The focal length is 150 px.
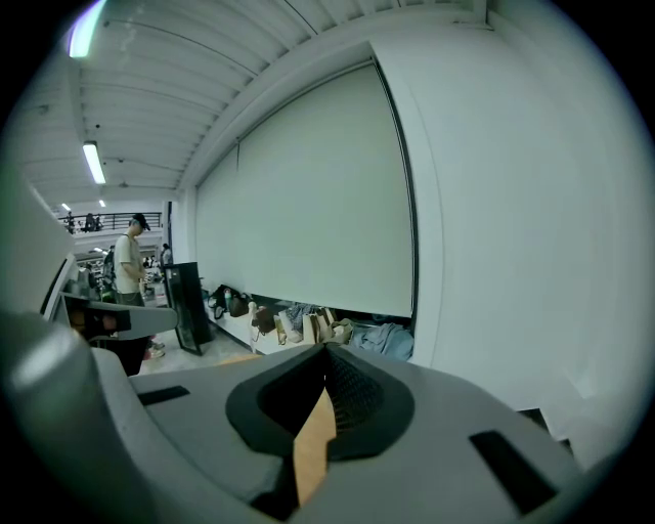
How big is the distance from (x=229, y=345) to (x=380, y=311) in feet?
6.046

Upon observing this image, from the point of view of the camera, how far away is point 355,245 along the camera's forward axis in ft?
3.207

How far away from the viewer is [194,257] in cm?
251.3

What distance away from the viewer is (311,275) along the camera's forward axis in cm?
116.4

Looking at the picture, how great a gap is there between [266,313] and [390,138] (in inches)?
63.78

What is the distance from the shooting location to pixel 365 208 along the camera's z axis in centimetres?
92.1

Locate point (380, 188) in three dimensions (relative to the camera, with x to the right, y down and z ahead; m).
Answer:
(0.320, -0.461, 0.864)

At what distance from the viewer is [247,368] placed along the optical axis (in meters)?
0.063

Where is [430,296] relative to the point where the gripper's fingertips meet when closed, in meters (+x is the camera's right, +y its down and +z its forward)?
(0.460, 0.089, 0.498)

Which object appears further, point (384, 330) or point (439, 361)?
point (384, 330)

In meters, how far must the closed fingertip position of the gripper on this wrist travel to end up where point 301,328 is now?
1.027

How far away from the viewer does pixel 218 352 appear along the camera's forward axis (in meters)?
1.459

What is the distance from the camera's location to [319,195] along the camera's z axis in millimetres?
1067

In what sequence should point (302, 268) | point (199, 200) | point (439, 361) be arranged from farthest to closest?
1. point (199, 200)
2. point (302, 268)
3. point (439, 361)

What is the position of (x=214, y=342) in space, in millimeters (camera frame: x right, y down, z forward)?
(-1508, 1041, 1658)

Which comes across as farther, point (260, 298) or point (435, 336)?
point (260, 298)

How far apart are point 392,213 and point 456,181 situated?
392mm

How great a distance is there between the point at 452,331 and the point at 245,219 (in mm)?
1943

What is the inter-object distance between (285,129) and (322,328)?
5.829 feet

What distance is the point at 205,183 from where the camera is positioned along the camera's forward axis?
2.193 meters

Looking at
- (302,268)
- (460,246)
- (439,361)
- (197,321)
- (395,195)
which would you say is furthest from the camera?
(197,321)

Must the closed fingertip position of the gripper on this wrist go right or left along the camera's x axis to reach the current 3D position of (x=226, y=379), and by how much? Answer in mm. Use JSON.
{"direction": "left", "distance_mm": 38}

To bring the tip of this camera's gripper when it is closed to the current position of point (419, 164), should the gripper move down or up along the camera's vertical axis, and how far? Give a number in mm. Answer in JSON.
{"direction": "up", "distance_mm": 506}

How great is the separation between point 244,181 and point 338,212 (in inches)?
50.92

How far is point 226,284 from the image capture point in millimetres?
1907

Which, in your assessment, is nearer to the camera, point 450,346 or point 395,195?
point 450,346

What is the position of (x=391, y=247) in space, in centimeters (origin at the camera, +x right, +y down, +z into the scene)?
(37.6, -10.0, 87.1)
